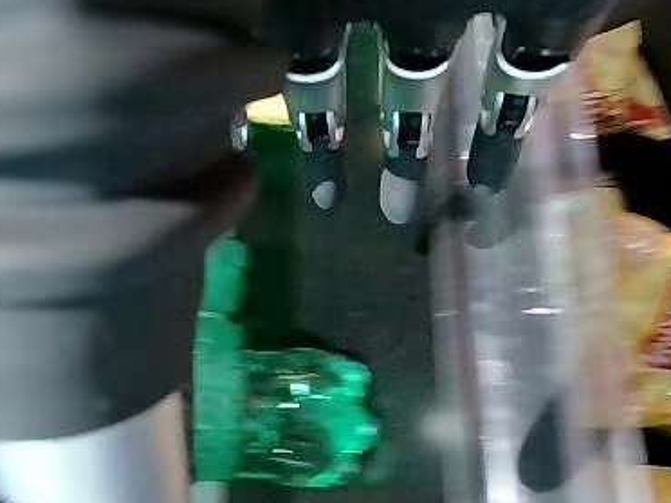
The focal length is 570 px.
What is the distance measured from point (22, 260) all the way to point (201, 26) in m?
0.03

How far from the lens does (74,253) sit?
52mm

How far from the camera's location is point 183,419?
7.6 centimetres

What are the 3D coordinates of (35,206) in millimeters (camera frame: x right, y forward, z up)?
(-27, 52, 4)

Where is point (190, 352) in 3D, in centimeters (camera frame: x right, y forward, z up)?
(-1.9, 7.1, -1.3)

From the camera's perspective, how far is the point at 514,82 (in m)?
0.14

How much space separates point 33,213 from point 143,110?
0.045ft

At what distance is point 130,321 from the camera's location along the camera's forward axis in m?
0.06

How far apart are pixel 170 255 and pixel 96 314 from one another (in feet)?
0.03

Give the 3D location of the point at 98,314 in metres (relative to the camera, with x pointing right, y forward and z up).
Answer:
(-0.024, 0.058, -0.007)

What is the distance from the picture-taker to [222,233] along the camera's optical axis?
0.208 ft

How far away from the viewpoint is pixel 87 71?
0.151ft

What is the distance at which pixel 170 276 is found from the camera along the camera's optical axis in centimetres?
6.0

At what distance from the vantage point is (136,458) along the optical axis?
0.07 meters

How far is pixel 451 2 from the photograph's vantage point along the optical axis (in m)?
0.09
